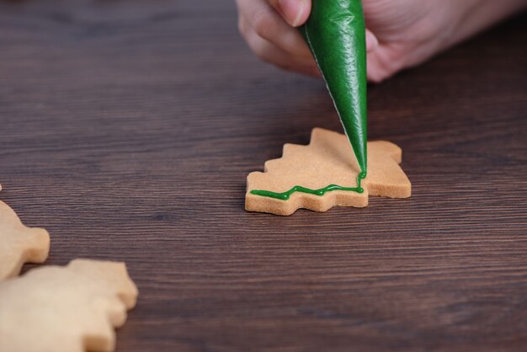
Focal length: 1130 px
1. Where along the depth axis is the green icing line, counting from the camera (cm)?
57.0
2. Between the two, the gingerbread cookie at column 326, row 177 and the green icing line, which is the larger?
gingerbread cookie
3. Estimate the camera's range to the gingerbread cookie at column 326, row 177. (in cm)
58.2
